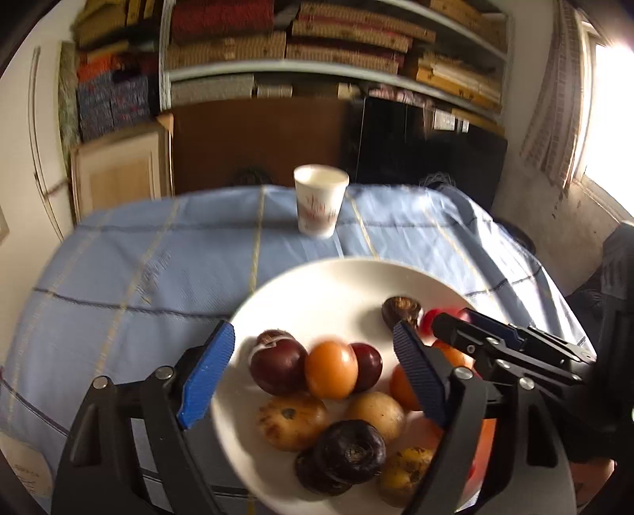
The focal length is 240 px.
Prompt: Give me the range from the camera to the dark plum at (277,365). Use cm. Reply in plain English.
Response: It's 13.6 cm away.

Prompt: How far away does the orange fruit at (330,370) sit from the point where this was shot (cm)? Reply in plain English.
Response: About 13.2 cm.

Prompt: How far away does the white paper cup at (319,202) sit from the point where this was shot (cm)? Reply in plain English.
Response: Close to 30.2 cm.

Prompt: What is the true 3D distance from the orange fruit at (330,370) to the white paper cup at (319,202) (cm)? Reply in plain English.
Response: About 21.9 cm apart.

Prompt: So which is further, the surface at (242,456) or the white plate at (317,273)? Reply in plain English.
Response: Probably the white plate at (317,273).

